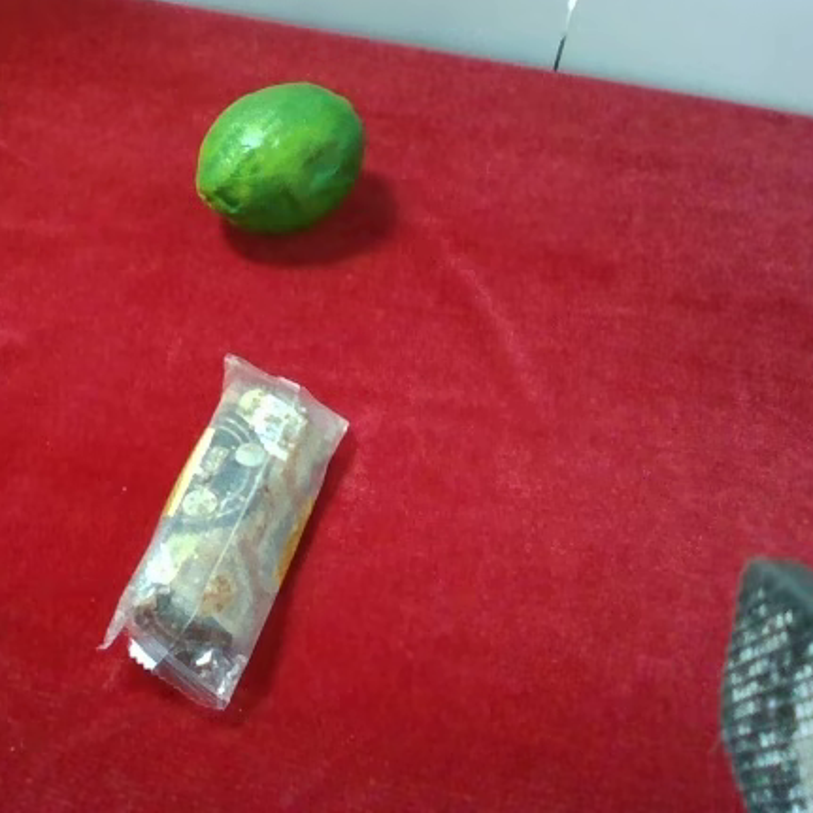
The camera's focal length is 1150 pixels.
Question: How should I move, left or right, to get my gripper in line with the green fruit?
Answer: right

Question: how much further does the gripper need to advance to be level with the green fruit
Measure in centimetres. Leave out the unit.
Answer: 40.8

